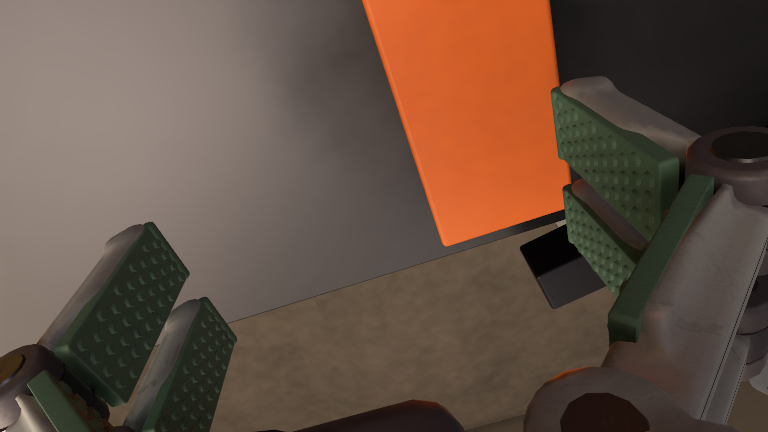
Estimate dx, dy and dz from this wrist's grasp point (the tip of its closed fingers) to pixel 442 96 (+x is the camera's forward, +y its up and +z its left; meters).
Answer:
(0.032, 0.048, -0.025)

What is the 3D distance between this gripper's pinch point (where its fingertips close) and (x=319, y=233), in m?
0.124

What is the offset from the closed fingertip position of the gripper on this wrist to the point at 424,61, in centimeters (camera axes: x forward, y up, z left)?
(2.5, 5.8, -1.8)

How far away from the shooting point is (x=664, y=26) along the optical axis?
8.33 inches

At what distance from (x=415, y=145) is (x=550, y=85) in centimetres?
5.4

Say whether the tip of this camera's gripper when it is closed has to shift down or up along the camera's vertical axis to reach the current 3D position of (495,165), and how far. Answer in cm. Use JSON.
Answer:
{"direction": "up", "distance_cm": 2.5}

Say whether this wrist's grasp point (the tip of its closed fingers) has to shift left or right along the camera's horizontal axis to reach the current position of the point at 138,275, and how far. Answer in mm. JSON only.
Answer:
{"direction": "left", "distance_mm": 59}

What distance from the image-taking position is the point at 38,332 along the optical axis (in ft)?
0.905

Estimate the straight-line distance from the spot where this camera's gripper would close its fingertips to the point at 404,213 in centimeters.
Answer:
11.9

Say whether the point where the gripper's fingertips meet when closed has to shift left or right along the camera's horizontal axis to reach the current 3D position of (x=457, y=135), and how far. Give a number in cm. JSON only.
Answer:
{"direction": "right", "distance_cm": 3.2}

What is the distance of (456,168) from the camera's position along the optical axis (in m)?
0.185

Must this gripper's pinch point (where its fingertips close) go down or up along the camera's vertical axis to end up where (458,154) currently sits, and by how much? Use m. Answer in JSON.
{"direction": "up", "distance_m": 0.028}

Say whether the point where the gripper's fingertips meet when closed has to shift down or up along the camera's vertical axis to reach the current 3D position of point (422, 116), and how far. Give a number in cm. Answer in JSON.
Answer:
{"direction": "up", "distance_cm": 4.1}

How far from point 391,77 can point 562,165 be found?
8.0 centimetres

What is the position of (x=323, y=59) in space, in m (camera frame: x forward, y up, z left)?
(0.206, 0.070, 0.027)

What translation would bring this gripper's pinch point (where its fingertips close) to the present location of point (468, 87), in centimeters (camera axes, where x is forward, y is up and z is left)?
(3.1, 5.1, -3.4)

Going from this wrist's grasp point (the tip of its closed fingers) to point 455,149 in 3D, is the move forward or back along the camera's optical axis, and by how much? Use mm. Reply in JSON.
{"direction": "forward", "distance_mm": 44}

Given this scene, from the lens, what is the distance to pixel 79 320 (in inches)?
3.80

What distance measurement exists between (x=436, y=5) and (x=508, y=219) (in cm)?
9.4

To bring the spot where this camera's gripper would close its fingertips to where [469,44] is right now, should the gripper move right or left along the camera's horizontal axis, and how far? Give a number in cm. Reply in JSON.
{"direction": "right", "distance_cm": 3.3}
